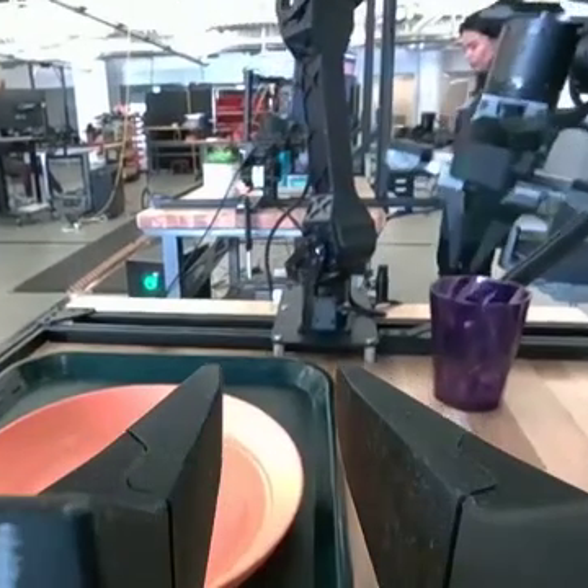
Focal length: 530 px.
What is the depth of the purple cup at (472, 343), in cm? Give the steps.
True size: about 7.7 cm
Edge pixels: (432, 343), (518, 343)
Size in pixels = 518 - 432 = 86 px
Depth = focal length * true size / size in pixels = 530 * 7.7 / 86 = 47.5 cm
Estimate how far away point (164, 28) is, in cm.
484.7
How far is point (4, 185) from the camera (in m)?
5.420
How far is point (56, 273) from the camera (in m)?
4.286
